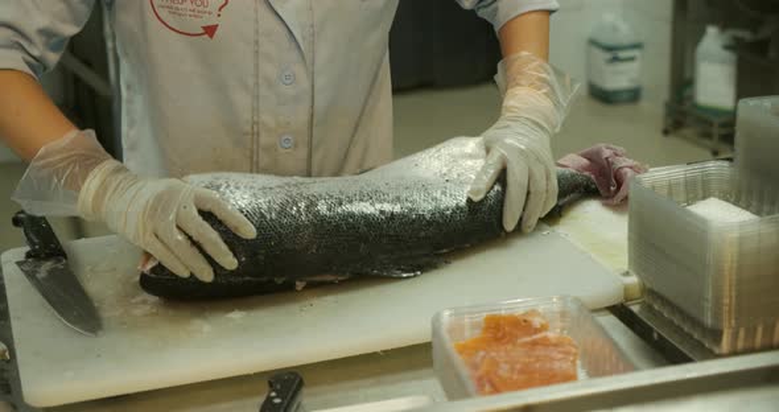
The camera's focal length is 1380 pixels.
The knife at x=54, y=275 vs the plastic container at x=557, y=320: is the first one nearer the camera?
no
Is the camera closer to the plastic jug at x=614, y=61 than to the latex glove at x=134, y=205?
no
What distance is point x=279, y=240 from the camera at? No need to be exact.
roughly 175 centimetres
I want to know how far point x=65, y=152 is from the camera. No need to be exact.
roughly 181 centimetres
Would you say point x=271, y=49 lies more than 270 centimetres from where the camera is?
no
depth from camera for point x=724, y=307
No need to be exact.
roughly 150 centimetres
